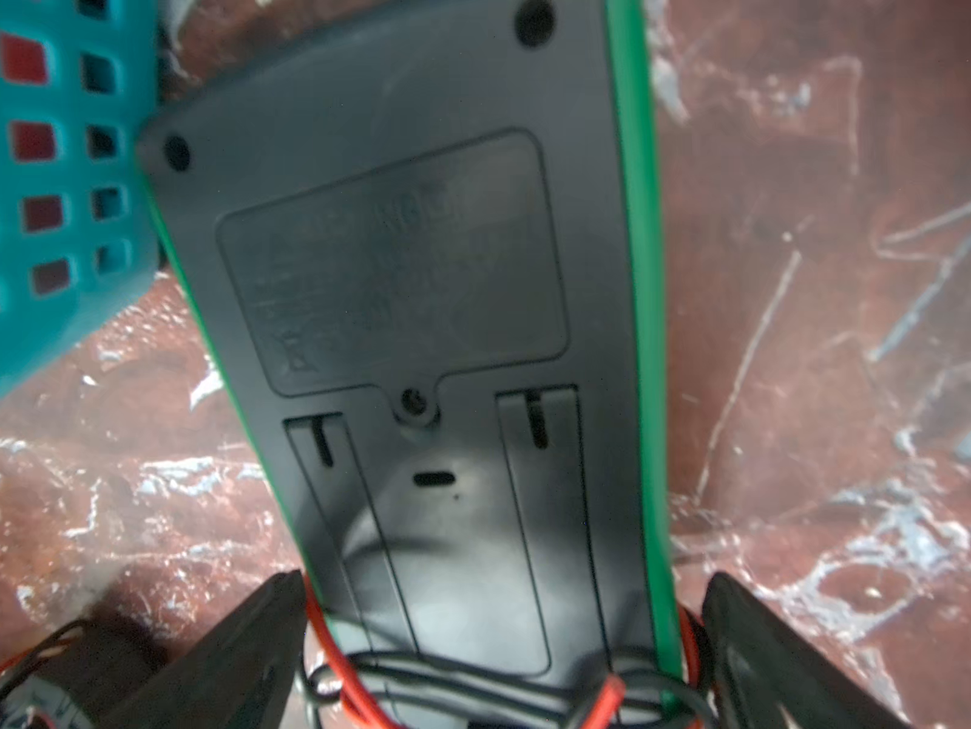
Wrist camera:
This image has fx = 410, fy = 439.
How much further along its pointing direction must the tool tip go to reach the level of the teal basket seen at (x=40, y=71), in centimetres? Roughly 1.2 centimetres ahead of the tips.
does the face-down green-edged multimeter seen at (x=420, y=451) fall within 2 centimetres of gripper tips No
how much up/down does the arm need to go, in the gripper frame, to face the teal basket seen at (x=40, y=71) straight on
[centimetres] Move 9.7 centimetres up.
how far left-right is the teal basket seen at (x=40, y=71) relative to the hand
[centimetres] Approximately 7.2 centimetres to the left.
